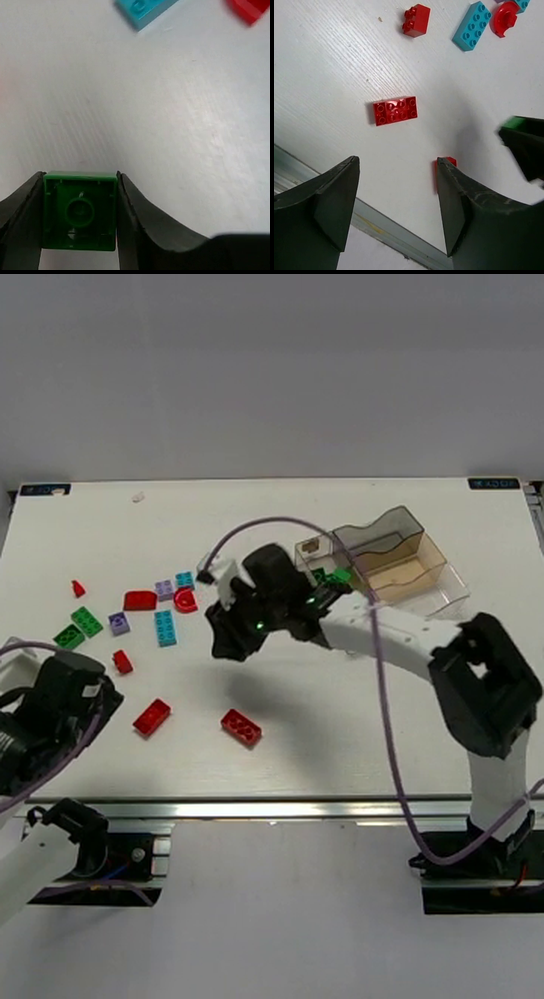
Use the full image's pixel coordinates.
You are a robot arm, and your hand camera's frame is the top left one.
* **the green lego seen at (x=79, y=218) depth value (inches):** 5.2
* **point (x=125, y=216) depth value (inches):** 4.0
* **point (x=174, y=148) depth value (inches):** 9.3
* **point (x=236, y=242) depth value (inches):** 1.4
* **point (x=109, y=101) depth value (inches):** 9.5
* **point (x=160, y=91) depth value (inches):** 9.4
